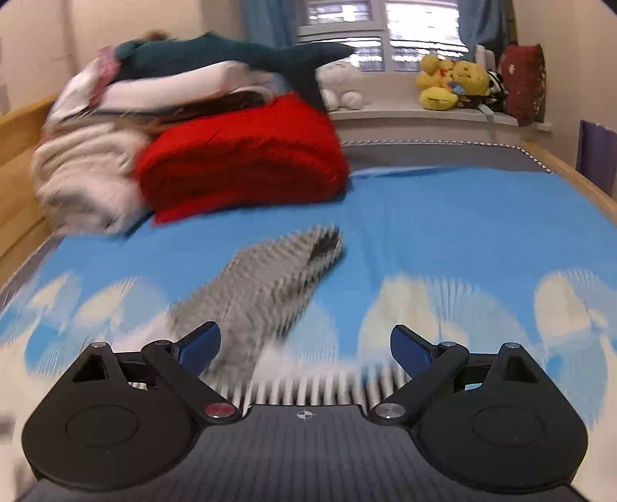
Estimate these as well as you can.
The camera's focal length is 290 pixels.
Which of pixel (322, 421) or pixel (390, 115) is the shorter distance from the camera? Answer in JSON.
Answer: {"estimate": "pixel (322, 421)"}
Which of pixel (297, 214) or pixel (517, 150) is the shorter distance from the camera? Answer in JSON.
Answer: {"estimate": "pixel (297, 214)"}
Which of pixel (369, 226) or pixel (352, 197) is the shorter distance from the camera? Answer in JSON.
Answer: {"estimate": "pixel (369, 226)"}
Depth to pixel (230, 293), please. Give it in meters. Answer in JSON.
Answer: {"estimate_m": 0.468}
